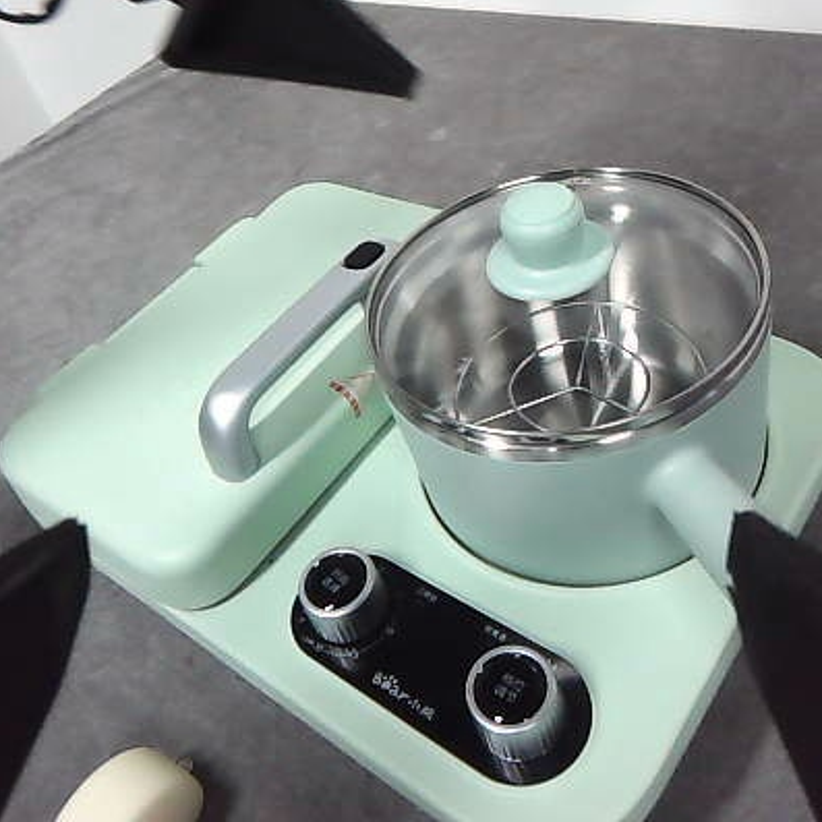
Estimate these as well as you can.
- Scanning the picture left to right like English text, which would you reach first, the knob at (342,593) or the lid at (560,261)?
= the knob
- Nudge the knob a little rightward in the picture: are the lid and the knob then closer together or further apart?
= closer together
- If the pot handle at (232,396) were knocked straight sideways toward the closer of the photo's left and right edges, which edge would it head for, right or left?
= left
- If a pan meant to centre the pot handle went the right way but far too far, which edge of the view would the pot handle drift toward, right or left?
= right
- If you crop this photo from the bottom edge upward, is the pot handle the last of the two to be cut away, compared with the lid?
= no
